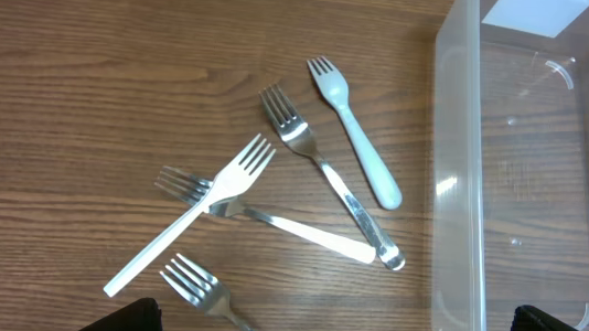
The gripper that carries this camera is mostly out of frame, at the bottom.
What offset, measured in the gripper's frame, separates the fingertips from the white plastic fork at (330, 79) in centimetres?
left: 0.7 cm, up: 1.8 cm, forward: 26.7 cm
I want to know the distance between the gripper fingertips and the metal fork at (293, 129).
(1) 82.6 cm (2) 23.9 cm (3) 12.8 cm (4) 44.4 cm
2
